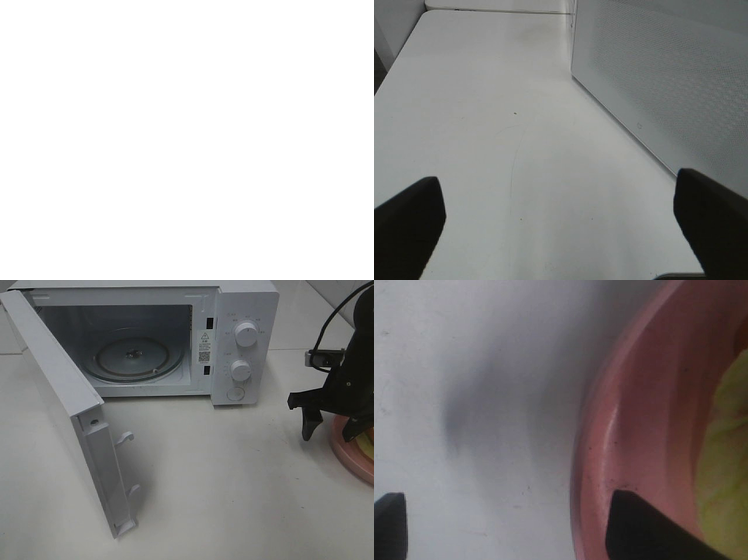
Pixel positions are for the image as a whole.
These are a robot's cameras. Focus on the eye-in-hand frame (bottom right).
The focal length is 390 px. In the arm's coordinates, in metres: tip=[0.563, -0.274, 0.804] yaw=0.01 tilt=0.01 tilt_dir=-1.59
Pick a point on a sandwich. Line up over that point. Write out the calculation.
Sandwich: pixel (728, 449)
Where the gripper would land: (505, 446)
Offset right in the picture ≈ 0.077 m
Offset up in the picture ≈ 0.015 m
Picture right, in the arm's axes = (cos(yaw), sin(yaw)) = (cos(0.01), sin(0.01)) = (1.000, 0.010)
Picture up, in the arm's axes = (-sin(yaw), cos(yaw)) = (-0.010, 1.000)
Move = offset right × picture right + offset up × picture up = 0.077 × (1.000, 0.010) + 0.015 × (-0.010, 1.000) = (0.077, 0.016) m
Goal = tip + move = (0.563, -0.274) + (0.077, 0.016) = (0.640, -0.258) m
Length of the move = √(0.077² + 0.016²) = 0.079 m
Lined up before moving (within 0.02 m)? 0.079 ≥ 0.02, so no
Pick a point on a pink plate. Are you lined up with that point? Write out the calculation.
Pink plate: pixel (600, 443)
Where the gripper would land: (505, 446)
Offset right in the picture ≈ 0.038 m
Offset up in the picture ≈ 0.008 m
Picture right, in the arm's axes = (cos(yaw), sin(yaw)) = (cos(0.01), sin(0.01)) = (1.000, 0.010)
Picture up, in the arm's axes = (-sin(yaw), cos(yaw)) = (-0.010, 1.000)
Move = offset right × picture right + offset up × picture up = 0.038 × (1.000, 0.010) + 0.008 × (-0.010, 1.000) = (0.038, 0.008) m
Goal = tip + move = (0.563, -0.274) + (0.038, 0.008) = (0.601, -0.266) m
Length of the move = √(0.038² + 0.008²) = 0.039 m
Lined up (within 0.02 m)? 0.039 ≥ 0.02, so no
